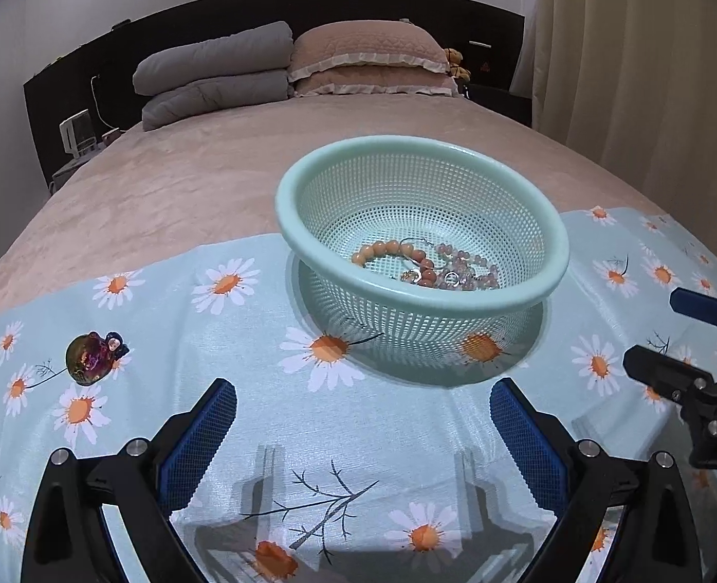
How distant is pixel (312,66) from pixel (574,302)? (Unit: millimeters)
1220 mm

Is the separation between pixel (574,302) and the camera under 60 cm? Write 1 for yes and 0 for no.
1

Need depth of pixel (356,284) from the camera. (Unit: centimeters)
14.9 cm

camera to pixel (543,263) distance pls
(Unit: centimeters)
18.4 cm

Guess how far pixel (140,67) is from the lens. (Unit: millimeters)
754 mm

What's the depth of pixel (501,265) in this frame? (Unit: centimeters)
26.2 cm

